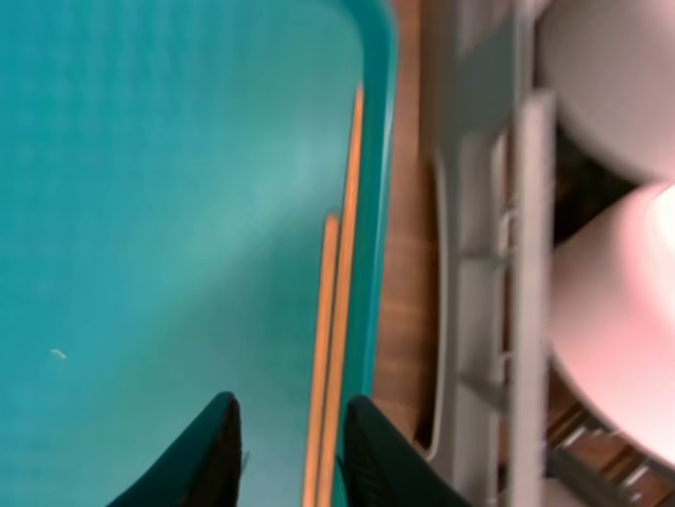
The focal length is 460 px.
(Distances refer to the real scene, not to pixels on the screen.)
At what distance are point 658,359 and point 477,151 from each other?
0.315ft

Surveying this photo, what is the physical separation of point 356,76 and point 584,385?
176 mm

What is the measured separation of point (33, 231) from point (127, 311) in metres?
0.068

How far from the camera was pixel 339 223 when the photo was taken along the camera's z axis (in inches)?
9.69

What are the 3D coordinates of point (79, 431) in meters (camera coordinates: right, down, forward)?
(-0.142, 0.098, 0.237)

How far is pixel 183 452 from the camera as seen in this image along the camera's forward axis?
66mm

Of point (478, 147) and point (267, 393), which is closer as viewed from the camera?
point (478, 147)

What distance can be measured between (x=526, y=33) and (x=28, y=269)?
0.257 m

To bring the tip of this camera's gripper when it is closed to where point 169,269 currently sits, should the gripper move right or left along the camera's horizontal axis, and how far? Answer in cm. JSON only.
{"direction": "left", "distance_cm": 8.1}

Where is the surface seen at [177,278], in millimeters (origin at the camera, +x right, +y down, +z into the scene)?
(-86, 13, 239)

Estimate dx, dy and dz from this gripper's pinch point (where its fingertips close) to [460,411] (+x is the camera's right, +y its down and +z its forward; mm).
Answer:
(61, 32, 104)

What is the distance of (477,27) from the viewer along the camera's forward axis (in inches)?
7.80

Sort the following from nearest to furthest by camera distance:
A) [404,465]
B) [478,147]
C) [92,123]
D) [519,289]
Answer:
[404,465]
[519,289]
[478,147]
[92,123]

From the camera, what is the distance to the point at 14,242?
0.231 meters

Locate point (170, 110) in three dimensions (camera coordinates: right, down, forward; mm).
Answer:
(-89, -77, 236)

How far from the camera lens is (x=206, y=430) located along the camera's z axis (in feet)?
0.243

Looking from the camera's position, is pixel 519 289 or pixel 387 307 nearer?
pixel 519 289

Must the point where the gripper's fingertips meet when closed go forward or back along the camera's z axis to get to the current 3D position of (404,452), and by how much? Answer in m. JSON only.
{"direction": "back", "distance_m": 0.025}

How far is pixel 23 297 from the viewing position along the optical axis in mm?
232

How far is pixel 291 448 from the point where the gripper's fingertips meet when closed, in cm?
17.1

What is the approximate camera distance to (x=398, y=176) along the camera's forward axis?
248mm

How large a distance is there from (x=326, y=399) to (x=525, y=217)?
147 millimetres

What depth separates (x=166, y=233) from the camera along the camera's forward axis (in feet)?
0.780

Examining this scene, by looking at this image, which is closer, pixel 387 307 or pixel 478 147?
pixel 478 147

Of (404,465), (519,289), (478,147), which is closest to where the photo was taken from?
(404,465)

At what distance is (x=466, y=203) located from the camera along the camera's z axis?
0.196 meters
